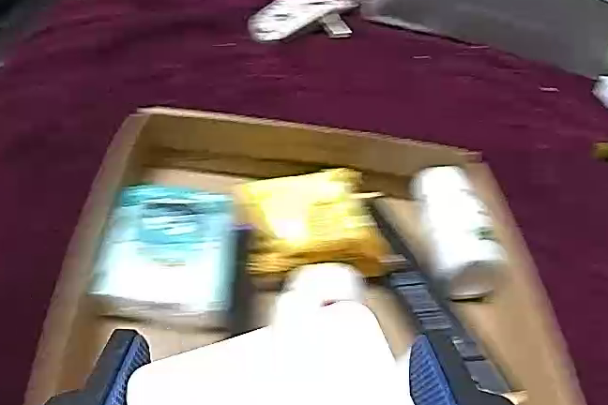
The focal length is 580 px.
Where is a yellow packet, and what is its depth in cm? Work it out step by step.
Pixel: (311, 217)
Edge pixels: (251, 238), (371, 219)
Size in pixels = sqrt((371 - 251)^2 + (238 - 219)^2) = 121 px
Actual size: about 5.9 cm
Distance from the camera = focal length * actual size / size in pixels = 580 * 5.9 / 121 = 28.3 cm
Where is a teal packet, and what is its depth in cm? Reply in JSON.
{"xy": [170, 245], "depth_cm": 25.5}
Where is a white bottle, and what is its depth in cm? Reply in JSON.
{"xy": [456, 231], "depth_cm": 28.3}
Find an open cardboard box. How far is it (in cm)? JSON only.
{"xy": [76, 277], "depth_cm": 22.1}
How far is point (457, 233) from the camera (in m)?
0.280
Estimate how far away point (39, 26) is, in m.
0.427
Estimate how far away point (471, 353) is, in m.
0.243
